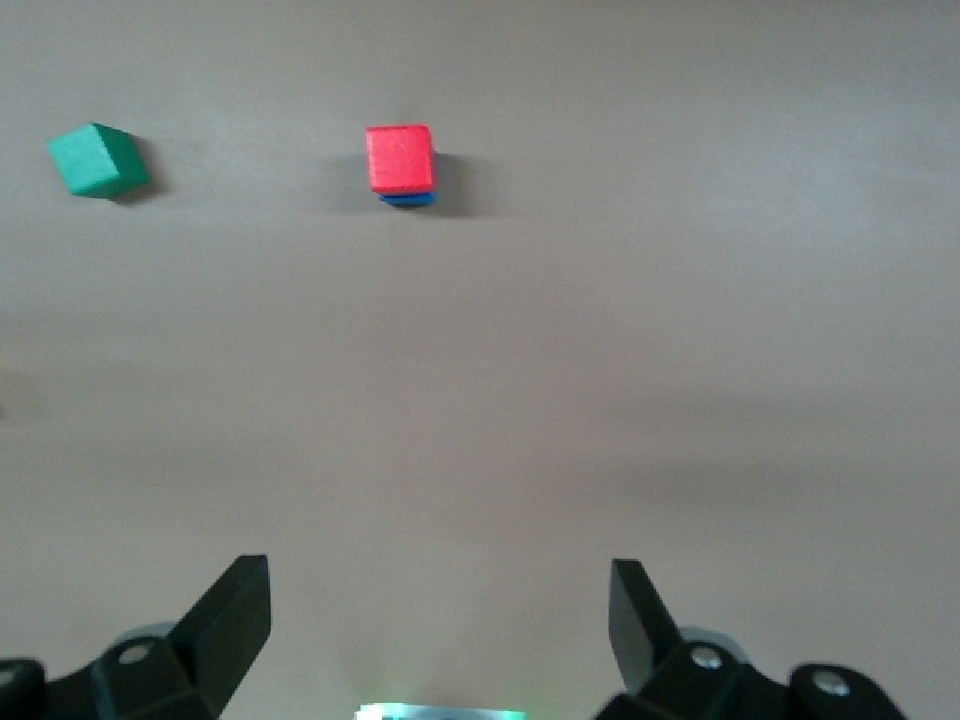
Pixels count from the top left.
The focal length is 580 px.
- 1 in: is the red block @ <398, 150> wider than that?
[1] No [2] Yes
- 2
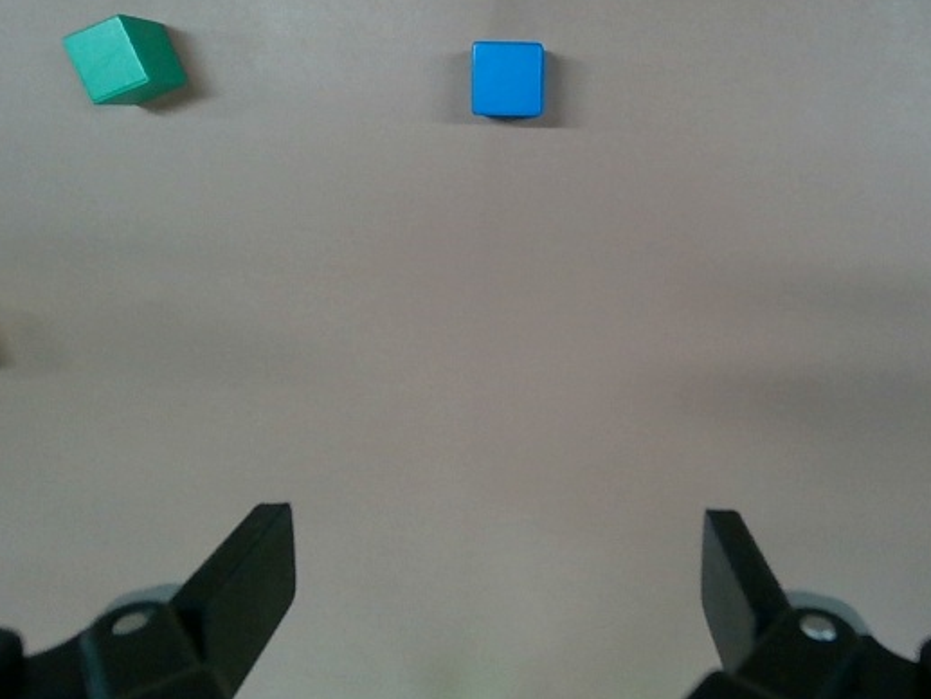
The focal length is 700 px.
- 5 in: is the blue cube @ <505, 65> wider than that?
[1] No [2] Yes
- 1
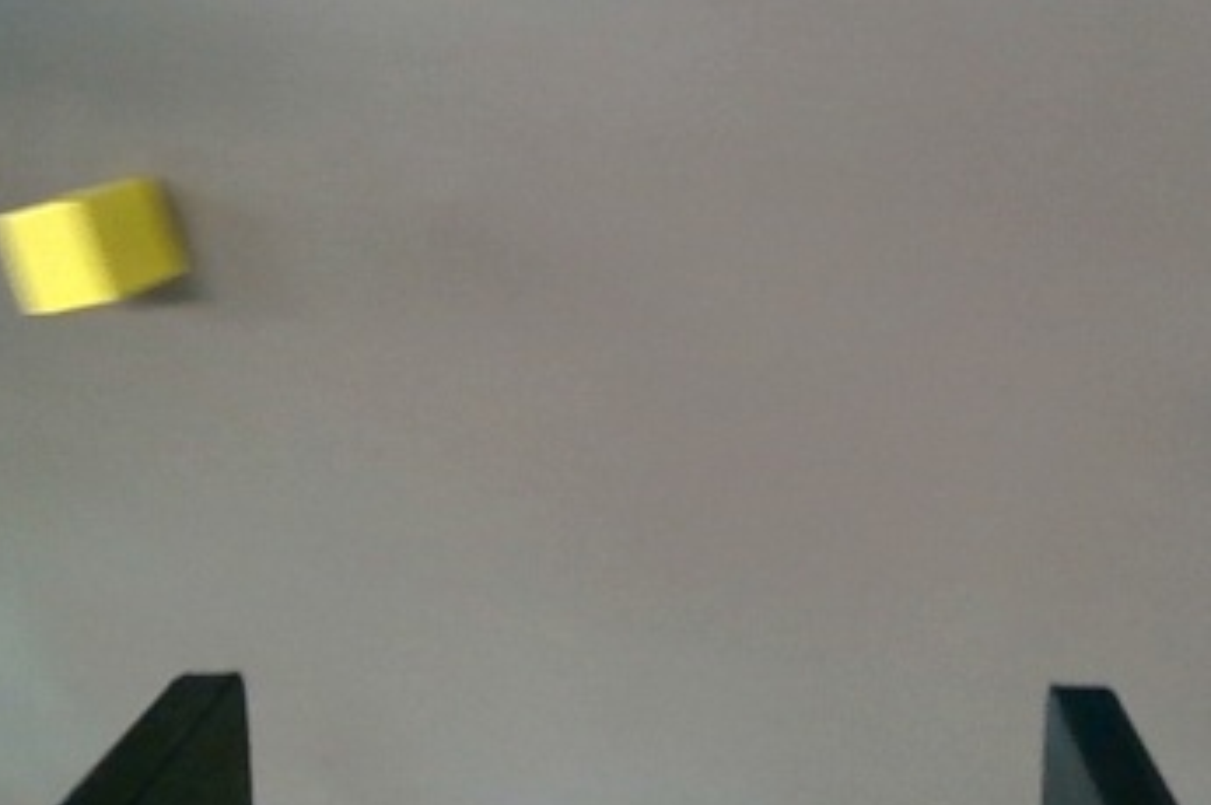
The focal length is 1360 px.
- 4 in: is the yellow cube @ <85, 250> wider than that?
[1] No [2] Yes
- 1
